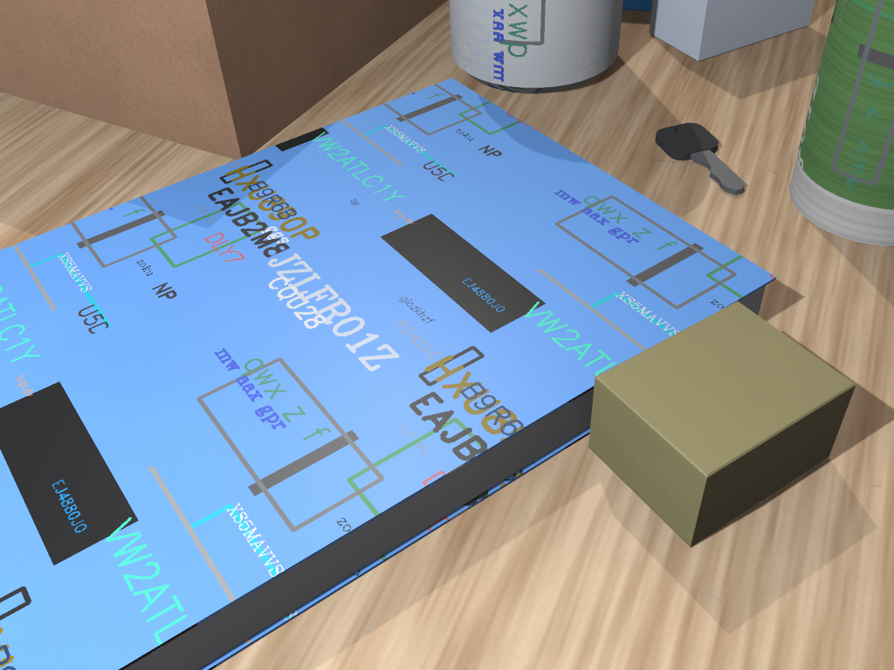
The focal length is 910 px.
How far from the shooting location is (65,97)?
40.5cm

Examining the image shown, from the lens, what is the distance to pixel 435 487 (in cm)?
22.7

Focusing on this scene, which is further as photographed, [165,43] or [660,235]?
[165,43]

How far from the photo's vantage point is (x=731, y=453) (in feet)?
0.70

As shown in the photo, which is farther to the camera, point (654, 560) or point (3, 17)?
point (3, 17)

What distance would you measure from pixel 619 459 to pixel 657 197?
0.14 metres

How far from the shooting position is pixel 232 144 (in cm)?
36.9

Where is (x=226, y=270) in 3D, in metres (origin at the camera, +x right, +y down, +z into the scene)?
(-0.070, -0.020, 0.288)

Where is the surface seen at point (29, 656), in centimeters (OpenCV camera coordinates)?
(-8.9, 6.9, 19.3)

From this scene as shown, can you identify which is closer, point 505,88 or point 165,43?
point 165,43

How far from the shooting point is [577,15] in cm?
37.6

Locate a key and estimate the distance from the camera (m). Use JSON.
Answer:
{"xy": [699, 152], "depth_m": 0.358}

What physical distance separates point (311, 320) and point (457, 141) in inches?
4.23

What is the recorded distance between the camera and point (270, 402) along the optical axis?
24.5cm

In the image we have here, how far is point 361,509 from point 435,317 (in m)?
0.07

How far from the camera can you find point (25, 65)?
1.330 feet

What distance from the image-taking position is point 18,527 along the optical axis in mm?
218

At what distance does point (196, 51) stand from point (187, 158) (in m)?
0.05
